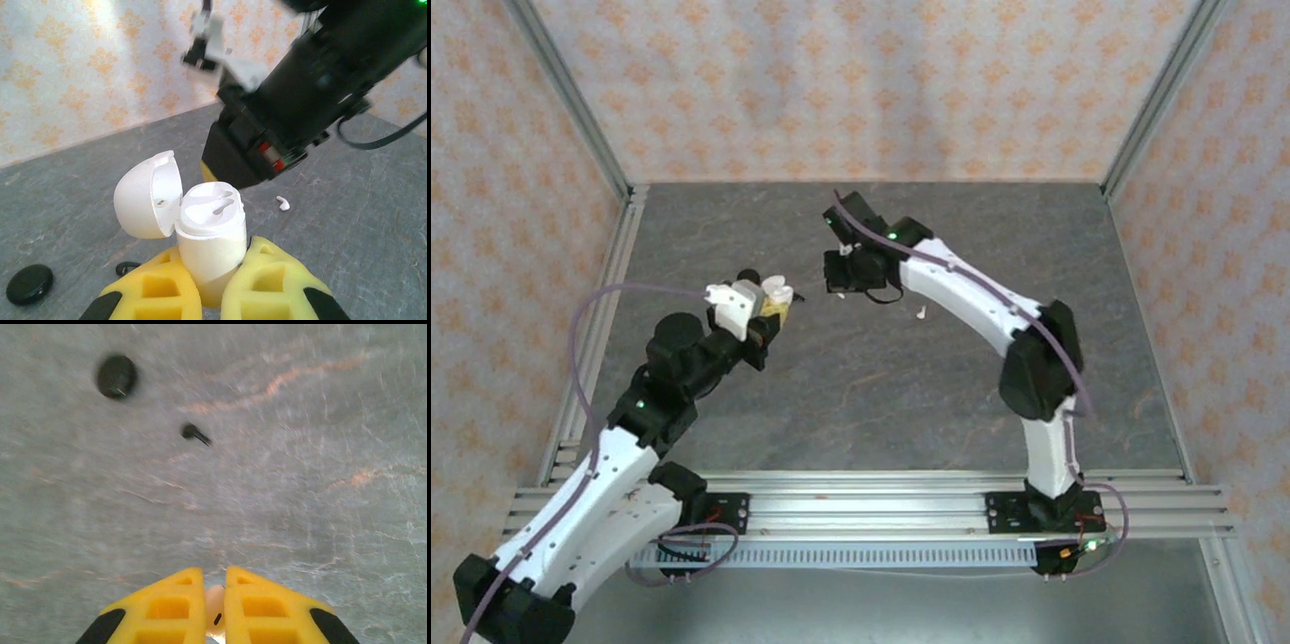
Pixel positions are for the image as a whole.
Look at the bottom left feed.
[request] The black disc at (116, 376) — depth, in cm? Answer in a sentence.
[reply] The black disc at (116, 376) lies at roughly 27.9 centimetres from the camera.
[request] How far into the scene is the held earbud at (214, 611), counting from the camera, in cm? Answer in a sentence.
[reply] The distance between the lens and the held earbud at (214, 611) is 9.6 centimetres.
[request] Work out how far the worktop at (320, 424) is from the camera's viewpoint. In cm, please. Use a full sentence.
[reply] The distance from the camera to the worktop at (320, 424) comes out to 23.1 centimetres.
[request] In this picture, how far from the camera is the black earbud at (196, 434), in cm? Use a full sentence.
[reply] The distance from the camera to the black earbud at (196, 434) comes out to 26.0 centimetres.
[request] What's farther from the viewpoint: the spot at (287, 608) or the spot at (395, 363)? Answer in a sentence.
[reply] Of the pair the spot at (287, 608) and the spot at (395, 363), the one farther out is the spot at (395, 363).
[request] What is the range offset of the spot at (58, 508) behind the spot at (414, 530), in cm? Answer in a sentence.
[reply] The spot at (58, 508) is farther from the camera than the spot at (414, 530) by 11.7 centimetres.
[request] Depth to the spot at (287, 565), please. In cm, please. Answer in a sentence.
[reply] The camera is separated from the spot at (287, 565) by 23.8 centimetres.
